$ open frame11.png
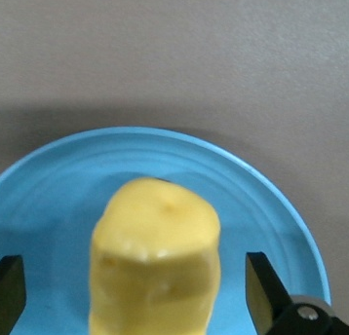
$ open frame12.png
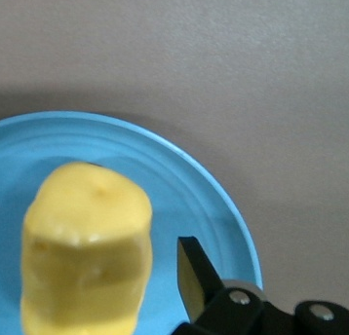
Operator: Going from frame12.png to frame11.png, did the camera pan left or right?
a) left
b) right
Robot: a
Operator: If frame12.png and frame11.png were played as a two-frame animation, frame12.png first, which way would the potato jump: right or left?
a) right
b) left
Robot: a
